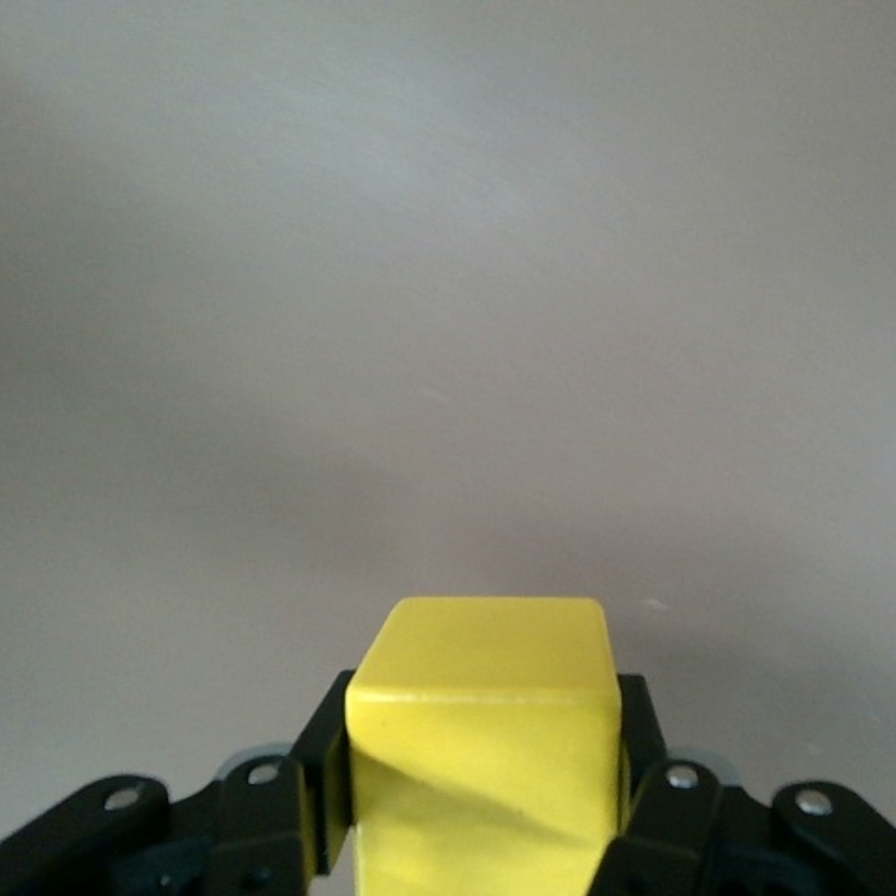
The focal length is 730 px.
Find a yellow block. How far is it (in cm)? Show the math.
Location: (484, 714)
Opposite edges: (351, 746), (618, 746)
Apparent size = 618 - 351 = 267 px
True size ≈ 4.8 cm
Depth = focal length · true size / apparent size = 730 · 4.8 / 267 = 13.1 cm
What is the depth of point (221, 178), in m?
0.31
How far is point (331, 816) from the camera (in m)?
0.13
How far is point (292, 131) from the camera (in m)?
0.30
